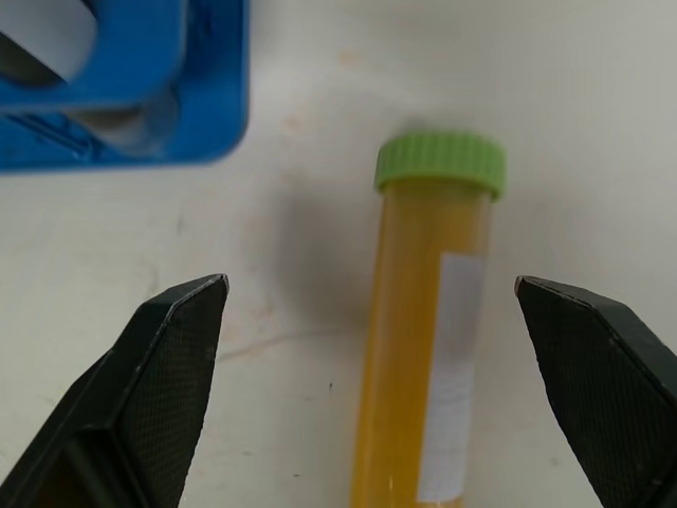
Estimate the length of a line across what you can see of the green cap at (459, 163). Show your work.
True size ≈ 3.4 cm
Opposite edges: (378, 157), (505, 167)
Apparent size = √((505 − 378)² + (167 − 157)²) = 127 px
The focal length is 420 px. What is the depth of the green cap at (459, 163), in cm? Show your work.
Depth = focal length × true size / apparent size = 420 × 3.4 / 127 = 11.2 cm
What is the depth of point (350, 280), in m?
0.133
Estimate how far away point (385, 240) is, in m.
0.115
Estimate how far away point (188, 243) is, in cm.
13.9
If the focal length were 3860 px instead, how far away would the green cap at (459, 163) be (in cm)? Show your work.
Depth = focal length × true size / apparent size = 3860 × 3.4 / 127 = 103.3 cm
